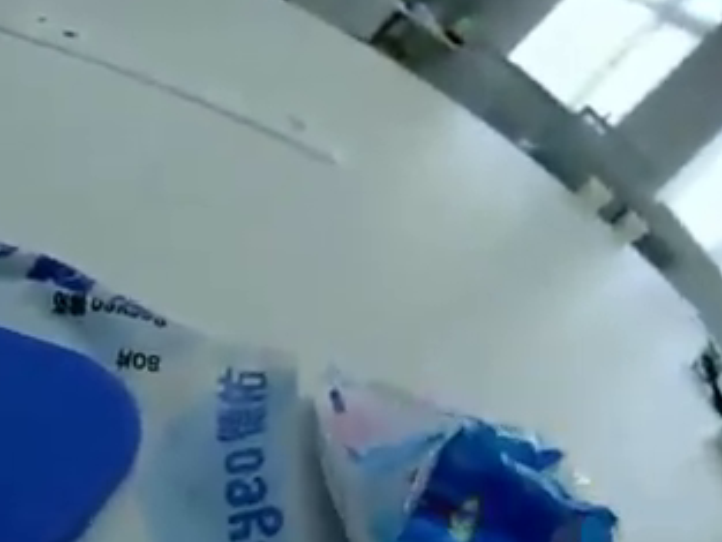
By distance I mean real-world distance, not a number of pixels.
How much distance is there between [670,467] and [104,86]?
546mm

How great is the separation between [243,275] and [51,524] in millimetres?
141

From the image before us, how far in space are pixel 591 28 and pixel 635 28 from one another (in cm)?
43.3

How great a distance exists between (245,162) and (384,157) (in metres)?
0.177

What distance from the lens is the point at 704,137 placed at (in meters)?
2.176

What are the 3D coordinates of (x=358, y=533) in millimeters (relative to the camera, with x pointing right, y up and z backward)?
(-1, -68, -115)

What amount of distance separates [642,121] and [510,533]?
123.10 inches

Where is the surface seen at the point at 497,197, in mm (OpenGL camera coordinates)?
(166, 94, -585)

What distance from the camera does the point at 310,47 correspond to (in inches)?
23.38

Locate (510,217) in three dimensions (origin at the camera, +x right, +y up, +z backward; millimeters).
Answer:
(175, 66, -557)

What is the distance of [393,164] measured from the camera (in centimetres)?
44.1

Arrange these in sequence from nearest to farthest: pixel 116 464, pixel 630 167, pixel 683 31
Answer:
pixel 116 464, pixel 630 167, pixel 683 31

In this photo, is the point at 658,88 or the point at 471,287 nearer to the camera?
the point at 471,287

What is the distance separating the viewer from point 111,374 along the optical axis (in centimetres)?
13.3

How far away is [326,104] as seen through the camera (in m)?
0.454

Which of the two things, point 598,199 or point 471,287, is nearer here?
point 471,287

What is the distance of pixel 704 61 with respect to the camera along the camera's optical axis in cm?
228.6

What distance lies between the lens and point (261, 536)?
0.367 feet

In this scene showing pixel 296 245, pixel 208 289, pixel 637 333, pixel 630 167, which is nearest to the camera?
pixel 208 289

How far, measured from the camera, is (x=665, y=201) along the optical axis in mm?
2294

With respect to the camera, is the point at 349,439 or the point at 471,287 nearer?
the point at 349,439

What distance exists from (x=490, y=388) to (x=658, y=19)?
3.674 meters

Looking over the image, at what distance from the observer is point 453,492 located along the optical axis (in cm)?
15.0
